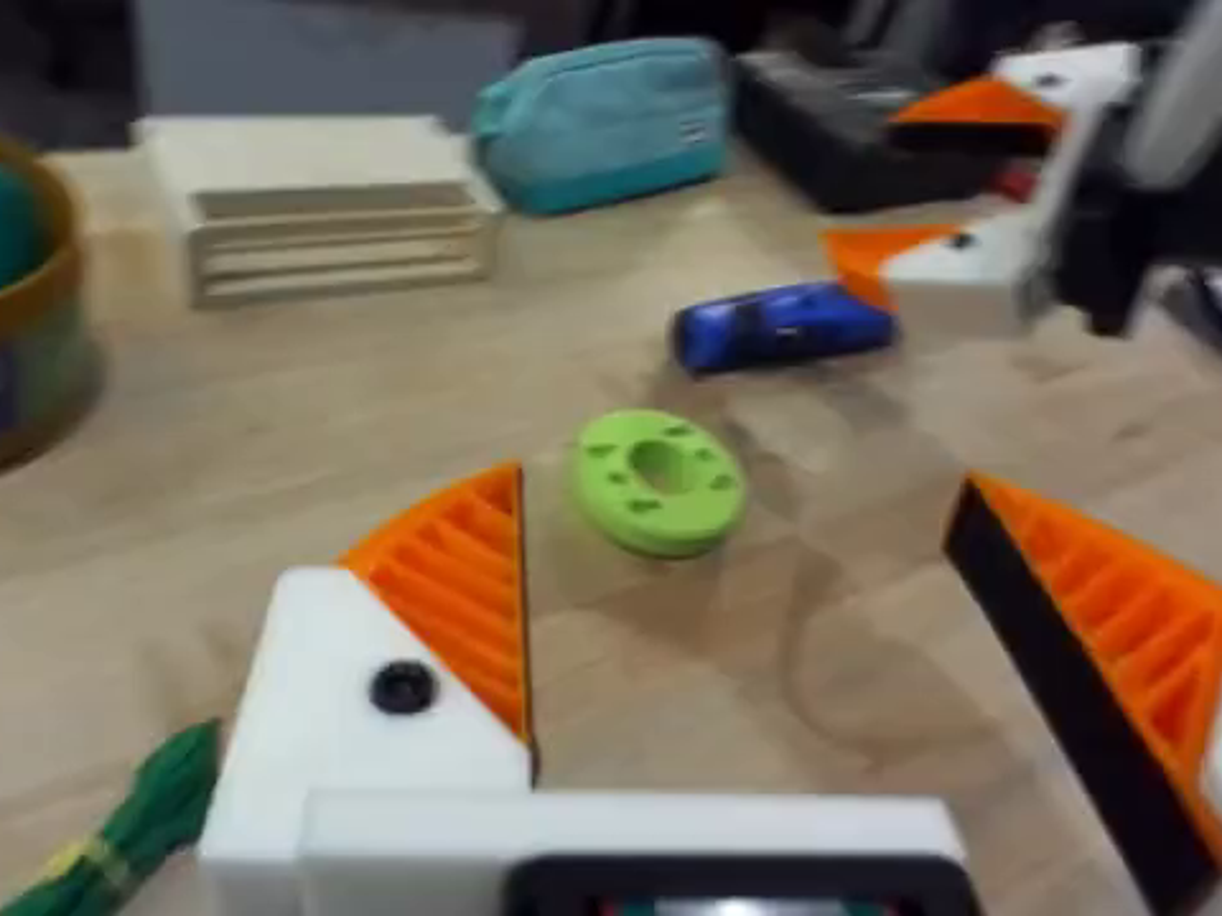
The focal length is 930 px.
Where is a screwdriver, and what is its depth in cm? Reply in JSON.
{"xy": [787, 324], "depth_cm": 56.7}
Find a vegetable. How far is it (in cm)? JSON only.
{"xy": [136, 828], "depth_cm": 29.7}
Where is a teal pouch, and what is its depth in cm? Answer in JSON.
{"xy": [607, 115], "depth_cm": 64.6}
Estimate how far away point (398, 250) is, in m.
0.56
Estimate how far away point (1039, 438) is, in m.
0.61
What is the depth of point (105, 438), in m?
0.43
